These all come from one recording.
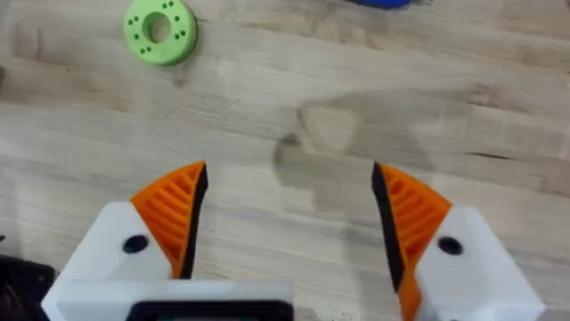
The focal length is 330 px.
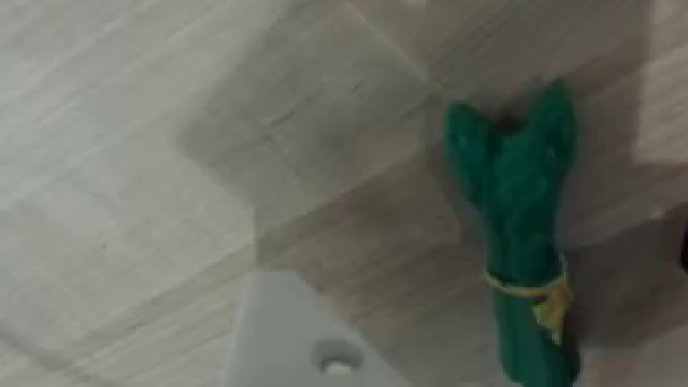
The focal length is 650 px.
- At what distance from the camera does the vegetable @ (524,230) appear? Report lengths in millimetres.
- It's 168 mm away.
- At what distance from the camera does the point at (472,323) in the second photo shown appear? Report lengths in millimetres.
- Somewhere near 210 mm.
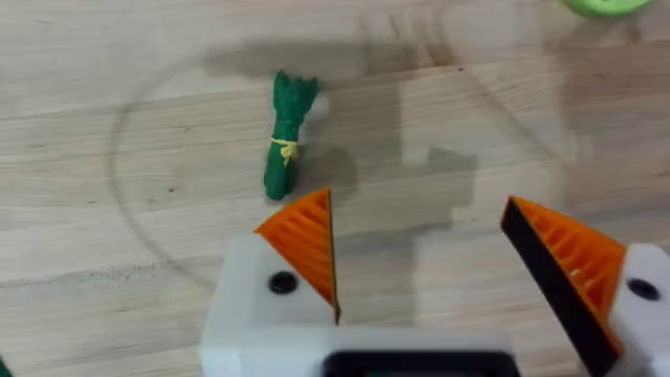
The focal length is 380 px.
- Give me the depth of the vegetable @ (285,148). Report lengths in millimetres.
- The camera is 305 mm from the vegetable @ (285,148).
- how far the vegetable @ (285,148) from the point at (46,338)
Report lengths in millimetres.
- Looks like 288 mm.
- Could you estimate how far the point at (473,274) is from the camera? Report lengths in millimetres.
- Around 366 mm.
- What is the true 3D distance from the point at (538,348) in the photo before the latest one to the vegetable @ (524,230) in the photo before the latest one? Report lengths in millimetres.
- Roughly 41 mm.
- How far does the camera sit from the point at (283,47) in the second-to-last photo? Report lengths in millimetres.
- The point at (283,47) in the second-to-last photo sits about 173 mm away.
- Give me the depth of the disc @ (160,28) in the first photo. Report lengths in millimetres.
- The disc @ (160,28) in the first photo sits about 419 mm away.
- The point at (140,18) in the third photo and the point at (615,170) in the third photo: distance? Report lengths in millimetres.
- About 430 mm apart.
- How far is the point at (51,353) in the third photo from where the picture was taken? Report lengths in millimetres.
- That's 356 mm.
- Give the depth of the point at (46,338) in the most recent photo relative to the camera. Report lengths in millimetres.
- It's roughly 352 mm from the lens.
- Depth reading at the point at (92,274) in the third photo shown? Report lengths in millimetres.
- The depth is 342 mm.
